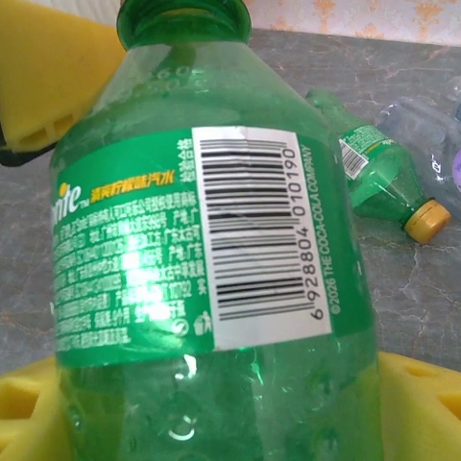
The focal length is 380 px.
Q: which direction does the green plastic bottle located at column 214, row 314 need to be dragged to reach the yellow cap located at column 432, row 216, right or left?
A: right
Q: Is the 8.9 millimetres opening of the gripper wide enough for the yellow cap located at column 432, row 216?
A: no
Q: Relative to where the green plastic bottle located at column 214, row 314 is, is the yellow cap located at column 432, row 216 farther from the lens or closer to it?
A: farther
Q: With the green plastic bottle located at column 214, row 314 as the reference, is the yellow cap located at column 432, row 216 down or up on screen?
A: up
